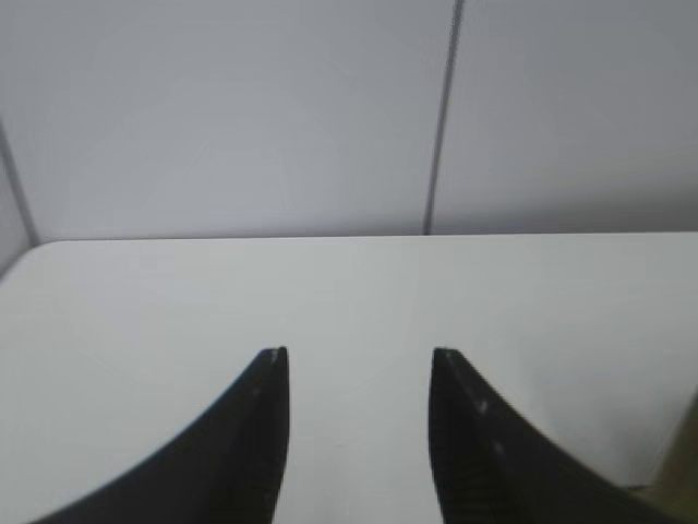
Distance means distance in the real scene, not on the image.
**Question:** The point at column 453, row 361 from the point at column 674, row 165, distance? Answer in a sentence.
**Answer:** The vector from the point at column 453, row 361 to the point at column 674, row 165 has a length of 53.9 centimetres.

**Question:** If I'm looking through this camera, how far away is the point at column 453, row 361? Answer in a sentence.
**Answer:** Measured from the camera, the point at column 453, row 361 is 10.8 centimetres away.

**Question:** Distance of the point at column 81, row 310 from the lens? Answer in a sentence.
**Answer:** The camera is separated from the point at column 81, row 310 by 44.0 centimetres.

**Question:** What's the depth to the point at column 674, row 165? Answer in a sentence.
**Answer:** Measured from the camera, the point at column 674, row 165 is 54.1 centimetres away.

**Question:** In terms of distance to the camera, which is greater: the point at column 37, row 342 or the point at column 207, row 102? Answer in a sentence.
**Answer:** Ranking the point at column 37, row 342 and the point at column 207, row 102 by depth, the farther comes out as the point at column 207, row 102.

**Question:** Give an estimate of the distance between the point at column 435, row 81 and the point at column 81, row 310. Answer in a sentence.
**Answer:** The straight-line distance between the point at column 435, row 81 and the point at column 81, row 310 is 36.3 centimetres.

**Question:** From where this photo was taken, how far away is the point at column 89, row 273? Answer in a sentence.
**Answer:** By my estimate, the point at column 89, row 273 is 48.2 centimetres from the camera.

**Question:** Distance of the point at column 435, row 81 from the lens? Answer in a sentence.
**Answer:** The distance between the lens and the point at column 435, row 81 is 49.2 centimetres.

